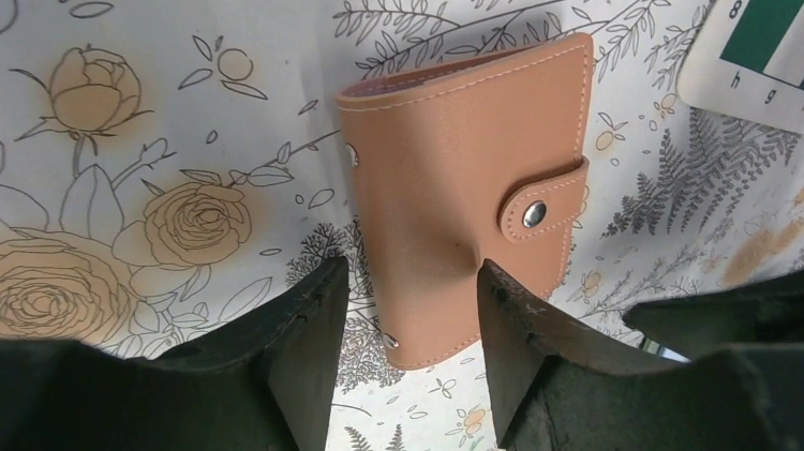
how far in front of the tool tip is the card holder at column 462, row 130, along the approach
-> 13 millimetres.
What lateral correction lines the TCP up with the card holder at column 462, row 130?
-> Right 14 millimetres.
